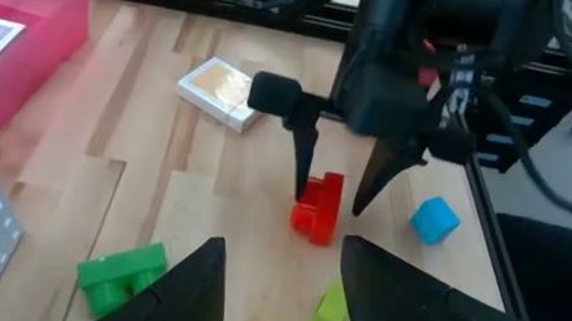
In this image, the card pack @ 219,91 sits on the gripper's left.
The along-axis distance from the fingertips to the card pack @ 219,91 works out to 35.8 centimeters.
